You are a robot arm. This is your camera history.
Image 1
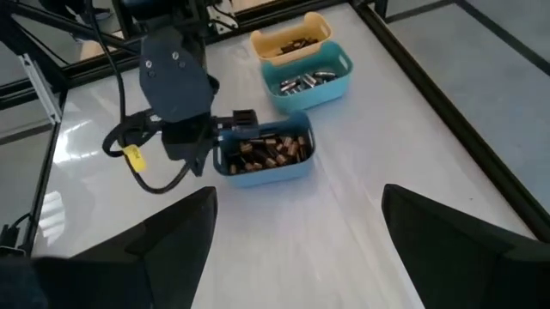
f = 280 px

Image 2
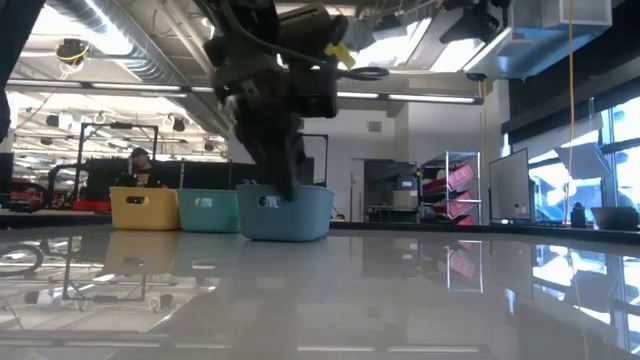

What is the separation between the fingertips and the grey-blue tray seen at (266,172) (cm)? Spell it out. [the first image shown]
thirty centimetres
